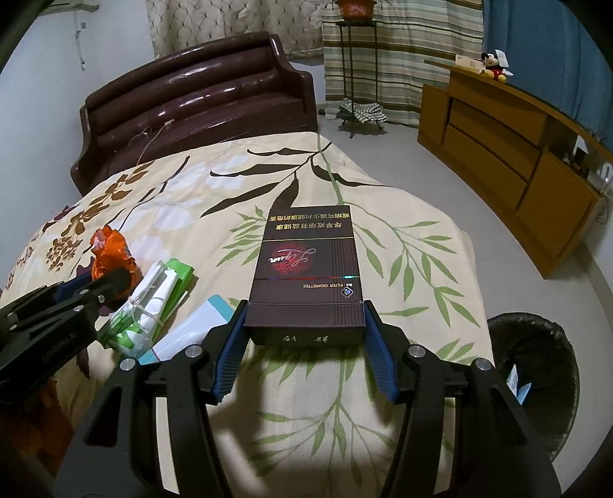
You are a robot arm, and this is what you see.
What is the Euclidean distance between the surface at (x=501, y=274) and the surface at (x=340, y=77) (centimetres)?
191.7 cm

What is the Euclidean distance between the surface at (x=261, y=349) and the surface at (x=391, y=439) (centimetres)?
8.7 cm

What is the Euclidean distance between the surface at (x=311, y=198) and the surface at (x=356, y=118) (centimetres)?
172.1 cm

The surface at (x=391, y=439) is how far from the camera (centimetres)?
8.1 cm

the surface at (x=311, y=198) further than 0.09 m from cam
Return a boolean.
true

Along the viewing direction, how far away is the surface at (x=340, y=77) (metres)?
1.664 m

